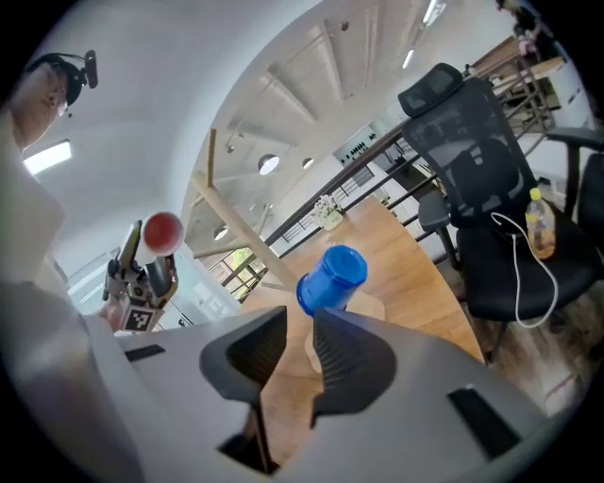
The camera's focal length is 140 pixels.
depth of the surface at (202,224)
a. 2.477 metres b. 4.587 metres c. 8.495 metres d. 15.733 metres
b.
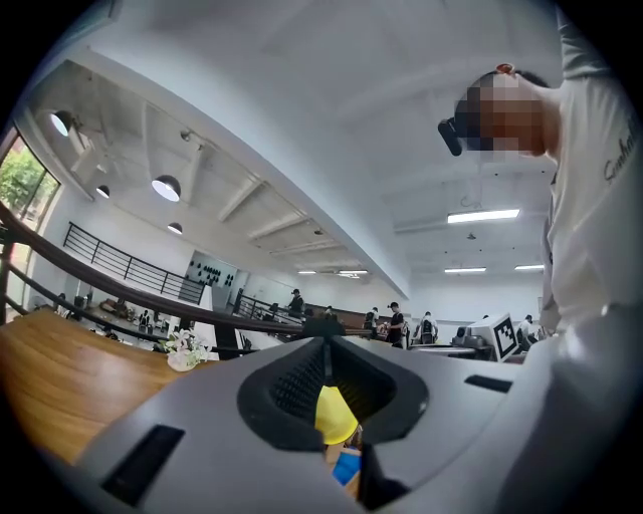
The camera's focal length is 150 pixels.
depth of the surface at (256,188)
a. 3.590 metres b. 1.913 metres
a.
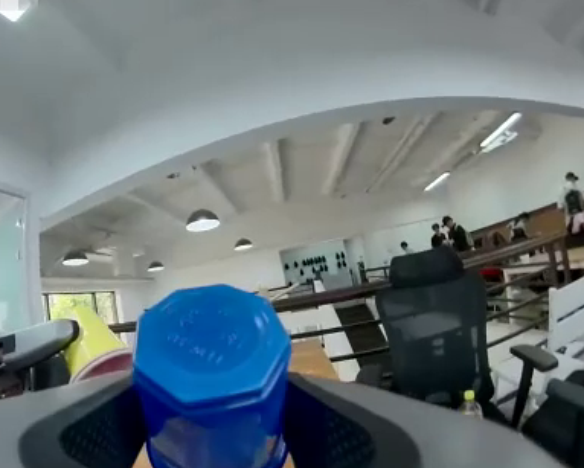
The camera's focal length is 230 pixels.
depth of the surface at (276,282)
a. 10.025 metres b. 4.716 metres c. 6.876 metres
c.
